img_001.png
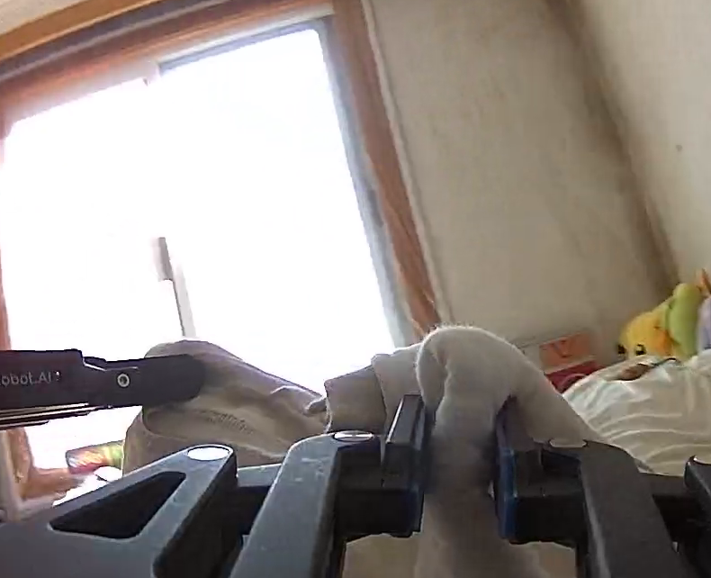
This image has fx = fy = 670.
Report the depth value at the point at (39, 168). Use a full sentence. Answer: From the viewpoint of this photo, the point at (39, 168) is 2.31 metres away.
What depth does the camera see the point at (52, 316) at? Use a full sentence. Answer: The point at (52, 316) has a depth from the camera of 2.23 metres.
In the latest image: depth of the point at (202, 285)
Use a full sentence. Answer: The point at (202, 285) is at a depth of 2.19 metres.
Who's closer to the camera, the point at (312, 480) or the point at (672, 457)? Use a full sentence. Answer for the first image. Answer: In the depth comparison of the point at (312, 480) and the point at (672, 457), the closer one is the point at (312, 480).
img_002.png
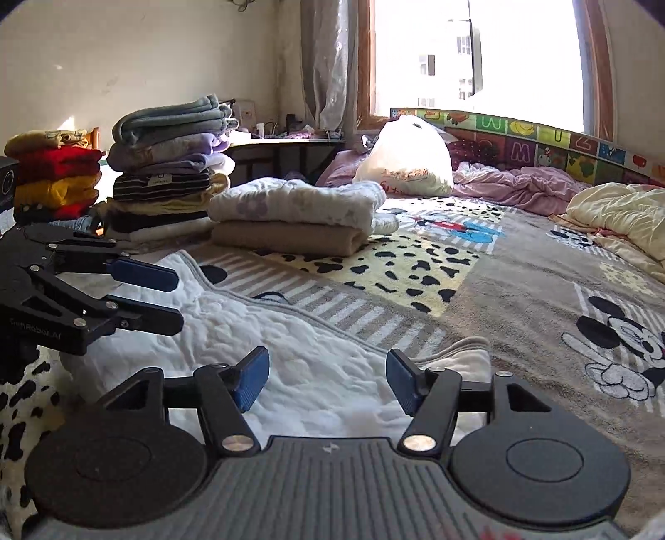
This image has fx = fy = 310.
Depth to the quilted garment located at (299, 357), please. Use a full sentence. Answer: The quilted garment located at (299, 357) lies at roughly 0.17 metres from the camera.
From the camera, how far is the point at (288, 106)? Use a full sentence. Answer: Along the camera's viewing axis, the point at (288, 106) is 2.05 metres out.
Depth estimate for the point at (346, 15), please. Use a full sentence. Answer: Seen from the camera, the point at (346, 15) lies at a depth of 1.44 metres.
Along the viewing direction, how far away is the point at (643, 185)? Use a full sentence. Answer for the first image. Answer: The point at (643, 185) sits 1.93 metres from the camera.
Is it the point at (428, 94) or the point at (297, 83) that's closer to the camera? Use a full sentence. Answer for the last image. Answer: Depth-wise, of the point at (428, 94) and the point at (297, 83), the nearer is the point at (428, 94).
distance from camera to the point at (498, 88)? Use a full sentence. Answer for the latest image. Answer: The point at (498, 88) appears at a camera distance of 1.28 metres.
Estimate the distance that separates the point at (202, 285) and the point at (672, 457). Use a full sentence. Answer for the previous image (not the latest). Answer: The segment joining the point at (202, 285) and the point at (672, 457) has a length of 1.64 metres.
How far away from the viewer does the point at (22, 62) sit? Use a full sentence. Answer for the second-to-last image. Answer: Seen from the camera, the point at (22, 62) lies at a depth of 2.30 metres.
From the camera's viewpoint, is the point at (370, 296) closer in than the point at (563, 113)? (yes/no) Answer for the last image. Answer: yes
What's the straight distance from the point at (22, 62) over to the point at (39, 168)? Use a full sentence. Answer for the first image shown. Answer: The Euclidean distance from the point at (22, 62) to the point at (39, 168) measures 0.44 metres.
